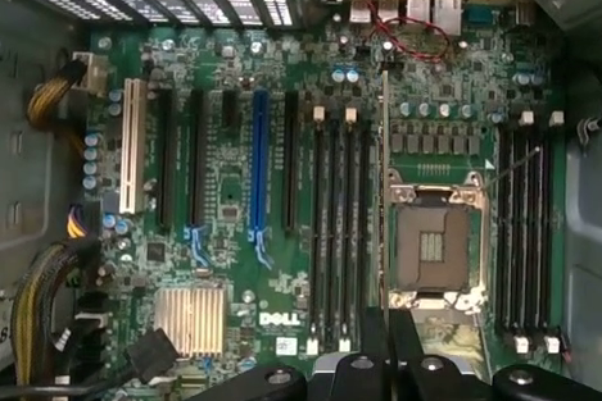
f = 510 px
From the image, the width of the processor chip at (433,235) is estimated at 48 millimetres.
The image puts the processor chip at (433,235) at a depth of 338 millimetres.
